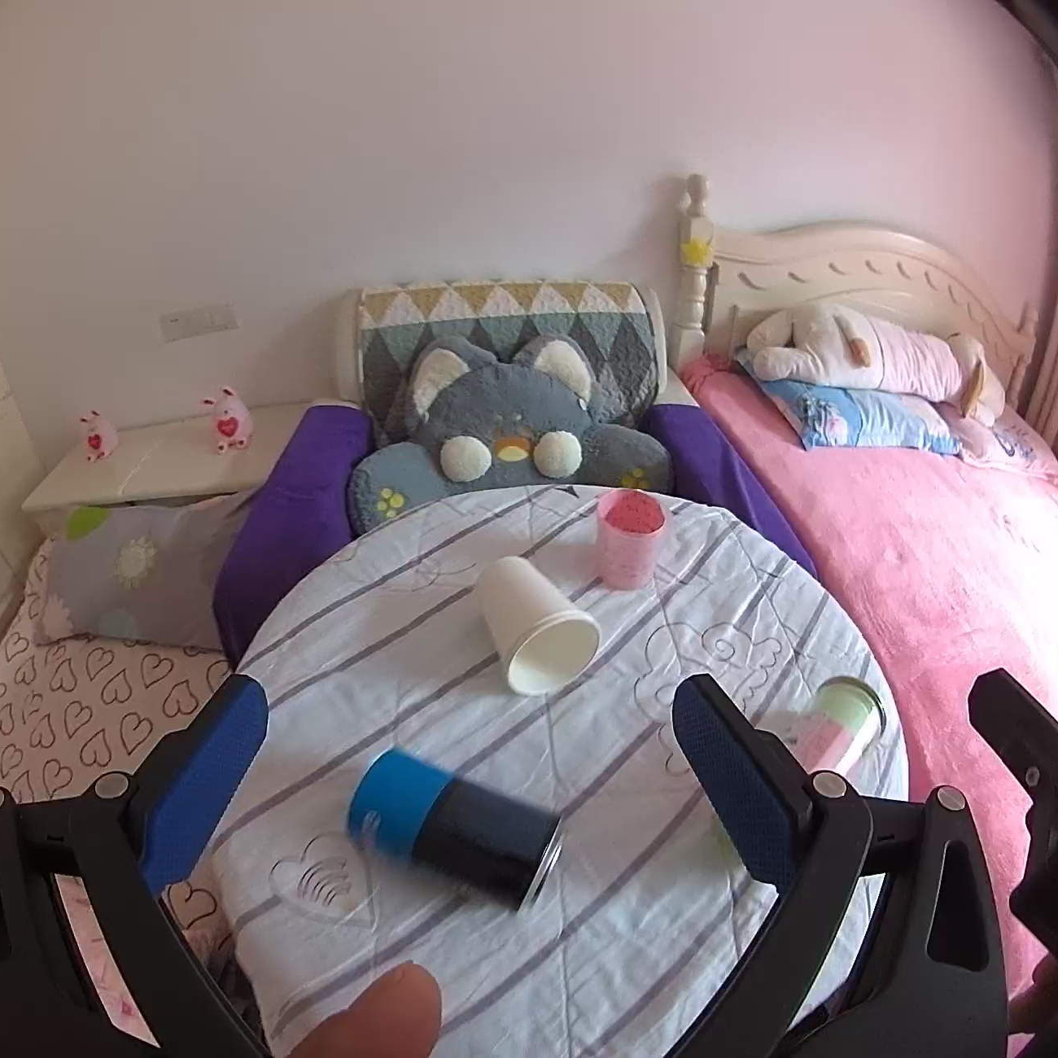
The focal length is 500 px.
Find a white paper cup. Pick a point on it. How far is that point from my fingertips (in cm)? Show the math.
Where the fingertips would meet: pixel (465, 667), depth ≈ 13.1 cm
White paper cup: pixel (535, 622), depth ≈ 32.9 cm
Forward = object depth − fingertip depth = 32.9 − 13.1 = 19.8 cm
Right of the fingertips ≈ 4.6 cm
Down from the fingertips ≈ 2.3 cm
Distance = √(forward² + right² + down²) = √(19.8² + 4.6² + 2.3²) = 20.5 cm
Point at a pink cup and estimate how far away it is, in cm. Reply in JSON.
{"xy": [631, 536], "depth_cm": 39.9}
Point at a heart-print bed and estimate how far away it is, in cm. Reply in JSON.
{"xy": [70, 708], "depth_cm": 80.0}
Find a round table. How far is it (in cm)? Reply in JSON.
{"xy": [640, 935], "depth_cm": 21.4}
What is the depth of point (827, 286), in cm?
100.8
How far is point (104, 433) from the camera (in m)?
1.256
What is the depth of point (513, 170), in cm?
96.3
